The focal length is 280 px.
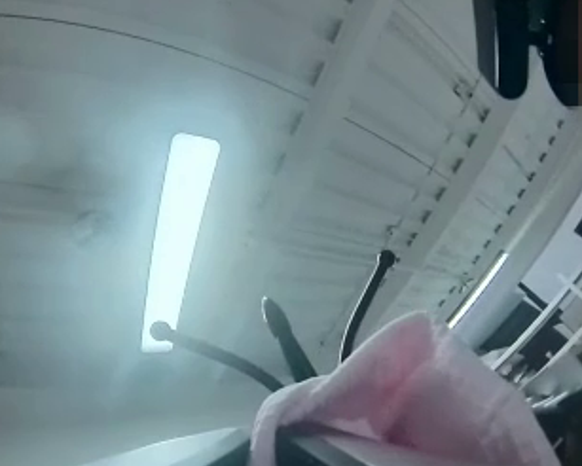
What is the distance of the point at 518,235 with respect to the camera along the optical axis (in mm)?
3079

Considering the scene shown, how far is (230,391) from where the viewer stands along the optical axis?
212.6cm

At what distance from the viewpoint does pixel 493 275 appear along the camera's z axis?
8.866ft

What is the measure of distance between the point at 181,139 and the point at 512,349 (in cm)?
384.6

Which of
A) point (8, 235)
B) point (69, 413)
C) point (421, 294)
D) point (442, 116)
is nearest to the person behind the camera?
point (8, 235)

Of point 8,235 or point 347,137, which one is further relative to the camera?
point 347,137

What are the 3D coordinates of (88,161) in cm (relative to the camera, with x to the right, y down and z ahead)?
(-92.9, -36.2, 114.7)

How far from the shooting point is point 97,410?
58.30 inches

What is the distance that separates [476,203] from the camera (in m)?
2.631

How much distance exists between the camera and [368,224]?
2173mm

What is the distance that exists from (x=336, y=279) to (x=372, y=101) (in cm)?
138.0

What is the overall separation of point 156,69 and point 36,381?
2.186 meters

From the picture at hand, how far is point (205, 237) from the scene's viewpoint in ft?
5.340

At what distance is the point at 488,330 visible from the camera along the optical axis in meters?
4.272

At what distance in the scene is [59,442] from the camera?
1157 millimetres

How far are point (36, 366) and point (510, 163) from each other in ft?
14.875

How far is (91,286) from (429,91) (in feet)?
8.012

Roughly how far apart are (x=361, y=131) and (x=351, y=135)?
0.237 ft

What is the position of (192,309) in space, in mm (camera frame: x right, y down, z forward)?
(-684, 525, 1853)

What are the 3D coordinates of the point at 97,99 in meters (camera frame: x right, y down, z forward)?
(-0.814, -0.609, 1.048)

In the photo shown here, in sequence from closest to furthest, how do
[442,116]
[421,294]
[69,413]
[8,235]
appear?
[8,235] < [69,413] < [442,116] < [421,294]

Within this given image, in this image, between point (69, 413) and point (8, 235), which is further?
point (69, 413)

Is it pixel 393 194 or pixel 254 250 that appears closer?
pixel 254 250
